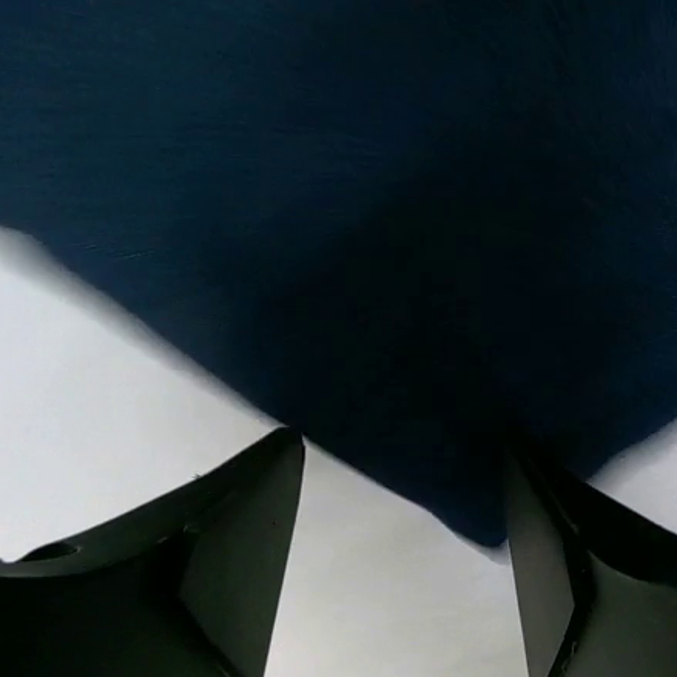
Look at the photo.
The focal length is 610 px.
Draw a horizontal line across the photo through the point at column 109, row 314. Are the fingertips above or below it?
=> Below.
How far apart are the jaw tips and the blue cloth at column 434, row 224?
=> 2 in.
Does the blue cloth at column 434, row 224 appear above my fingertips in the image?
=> Yes.
